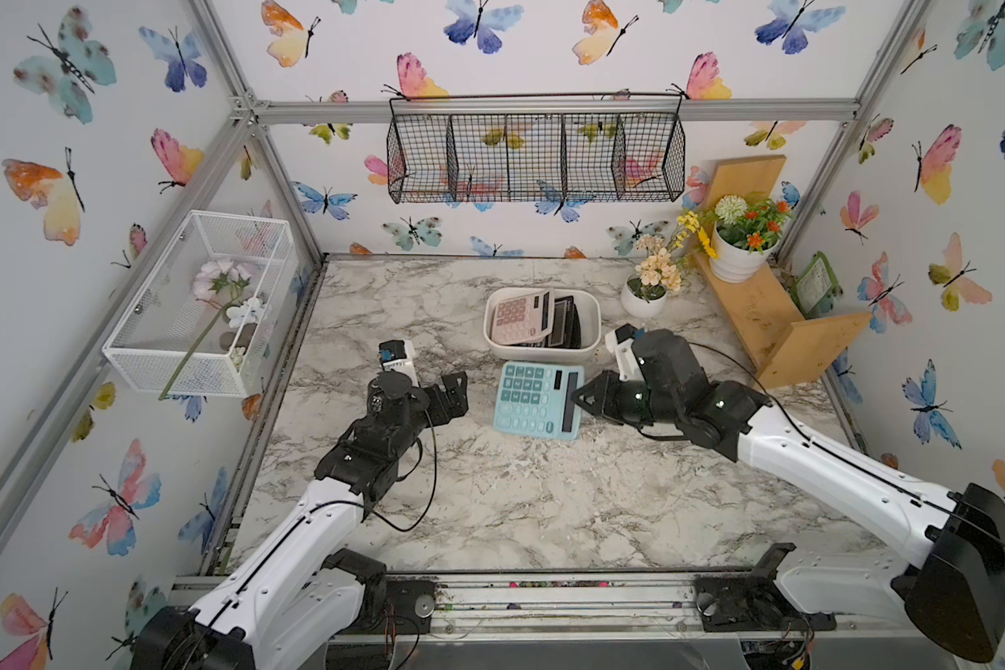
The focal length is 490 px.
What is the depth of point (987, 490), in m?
0.430
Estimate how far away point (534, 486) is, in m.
0.875
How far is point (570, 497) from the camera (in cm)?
86.1
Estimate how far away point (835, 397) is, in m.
1.022
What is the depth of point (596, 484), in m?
0.879
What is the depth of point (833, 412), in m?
0.967
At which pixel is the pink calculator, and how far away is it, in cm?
(524, 317), 104.2 cm
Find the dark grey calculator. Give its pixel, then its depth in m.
(566, 328), 1.013 m
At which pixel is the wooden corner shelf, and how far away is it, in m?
(766, 318), 1.027 m
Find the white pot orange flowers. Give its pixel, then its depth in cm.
(744, 232), 100.5 cm
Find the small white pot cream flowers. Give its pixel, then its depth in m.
(647, 292), 1.090 m
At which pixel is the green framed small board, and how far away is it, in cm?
(817, 281), 112.9 cm
